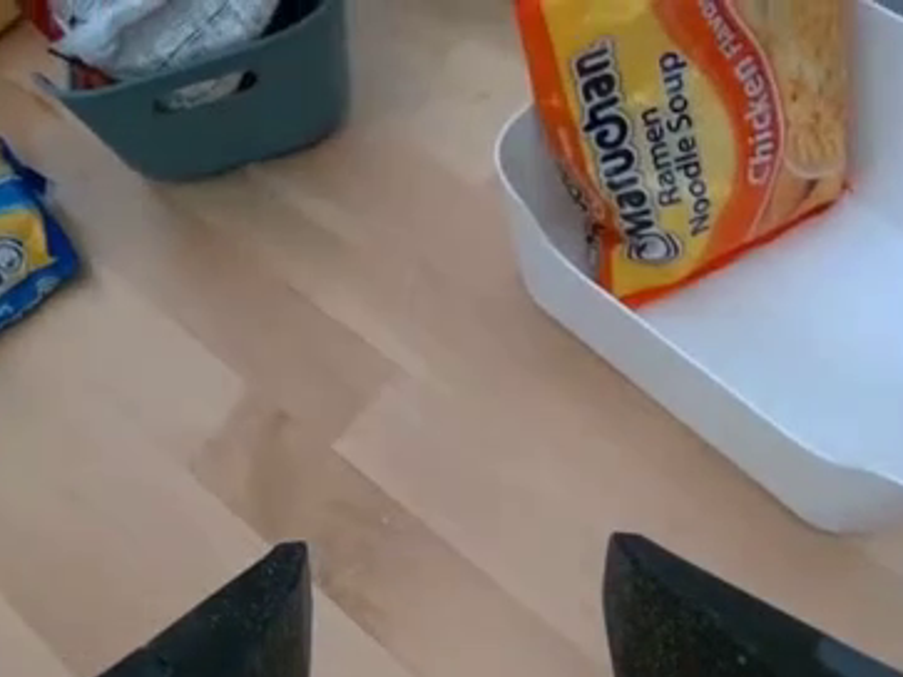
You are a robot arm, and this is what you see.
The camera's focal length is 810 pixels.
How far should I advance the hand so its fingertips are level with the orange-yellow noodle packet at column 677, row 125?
About 21.9 cm.

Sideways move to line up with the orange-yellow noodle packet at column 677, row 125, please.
Just about 9.6 cm to the right.

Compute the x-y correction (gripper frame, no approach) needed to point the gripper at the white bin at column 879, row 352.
Shift 18.6 cm to the right and 2.1 cm down.

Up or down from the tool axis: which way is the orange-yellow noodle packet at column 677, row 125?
It's up in the gripper's frame.

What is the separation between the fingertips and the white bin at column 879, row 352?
That's about 28.6 cm.

